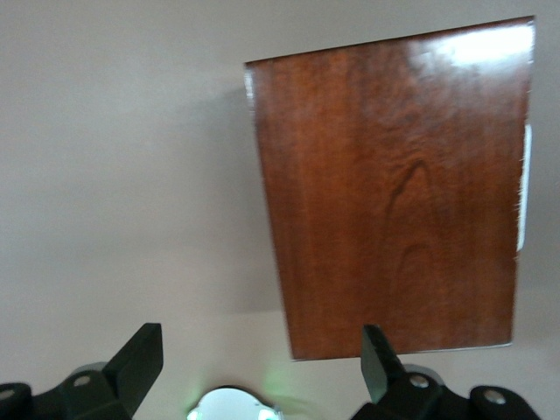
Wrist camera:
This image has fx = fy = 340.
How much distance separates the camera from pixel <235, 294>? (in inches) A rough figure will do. Roughly 25 inches.
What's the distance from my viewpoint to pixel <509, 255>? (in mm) Roughly 353 millimeters.
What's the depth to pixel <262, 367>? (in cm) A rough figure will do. Roughly 69 centimeters.
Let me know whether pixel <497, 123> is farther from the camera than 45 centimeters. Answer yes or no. No.
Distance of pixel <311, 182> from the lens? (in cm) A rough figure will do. Roughly 35 centimeters.
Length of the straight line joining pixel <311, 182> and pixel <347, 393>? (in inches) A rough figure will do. Roughly 21 inches.
